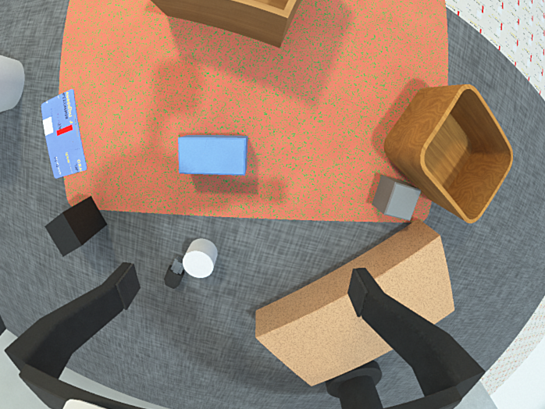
Input: Straight-line distance, the plug @ (174,273) to the bin @ (454,151)?
Output: The distance is about 314 millimetres.
Input: Straight-line distance, point (265,136) to the card @ (63,135)?
Output: The distance is about 211 millimetres.
Input: Straight-line distance, the cylinder @ (200,258) to the box @ (329,318)?
Output: The distance is about 133 millimetres.
Input: Straight-line distance, point (193,87) to the block @ (212,154)?
Output: The distance is about 66 millimetres.
Input: Straight-line distance, point (391,403) to point (483,30)?
Output: The distance is about 1521 millimetres.
Input: Straight-line distance, point (313,379) to point (247,175)?
Output: The distance is about 256 millimetres.
Input: Depth to the bin @ (454,151), please.
Output: I'd estimate 217 millimetres.
Input: If you measured from the camera, would the box @ (329,318) or the block @ (212,154) be closer?
Output: That would be the block.
